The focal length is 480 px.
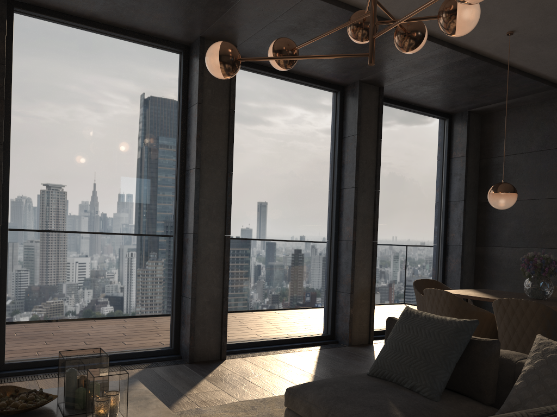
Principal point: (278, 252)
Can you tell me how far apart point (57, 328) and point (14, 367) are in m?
0.43

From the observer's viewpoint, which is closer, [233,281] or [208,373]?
[208,373]

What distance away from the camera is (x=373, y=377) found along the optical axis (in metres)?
2.82

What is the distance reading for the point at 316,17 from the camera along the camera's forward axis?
12.9 feet

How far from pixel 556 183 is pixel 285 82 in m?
3.43

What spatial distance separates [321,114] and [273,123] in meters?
0.67

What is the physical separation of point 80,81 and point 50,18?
1.72 ft

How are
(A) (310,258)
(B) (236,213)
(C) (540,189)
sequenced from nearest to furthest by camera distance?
1. (B) (236,213)
2. (A) (310,258)
3. (C) (540,189)

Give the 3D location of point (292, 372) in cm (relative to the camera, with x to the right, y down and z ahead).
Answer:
(13, 107, 428)

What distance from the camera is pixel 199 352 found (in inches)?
178

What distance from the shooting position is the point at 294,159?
17.5 feet

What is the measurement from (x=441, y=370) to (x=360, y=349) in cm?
287

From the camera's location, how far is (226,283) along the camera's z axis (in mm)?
4611

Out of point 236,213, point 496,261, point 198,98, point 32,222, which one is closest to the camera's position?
point 32,222

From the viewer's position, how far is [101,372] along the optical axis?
87.8 inches

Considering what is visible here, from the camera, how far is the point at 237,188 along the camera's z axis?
4.97 metres

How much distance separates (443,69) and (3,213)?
4.36 m

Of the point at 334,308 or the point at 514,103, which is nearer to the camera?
the point at 334,308

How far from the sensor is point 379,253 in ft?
19.9

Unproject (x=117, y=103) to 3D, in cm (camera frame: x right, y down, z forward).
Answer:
(-144, -133, 430)

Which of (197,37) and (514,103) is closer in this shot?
(197,37)

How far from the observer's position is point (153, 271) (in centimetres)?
453

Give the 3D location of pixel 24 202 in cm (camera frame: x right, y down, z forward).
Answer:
(-209, -41, 394)
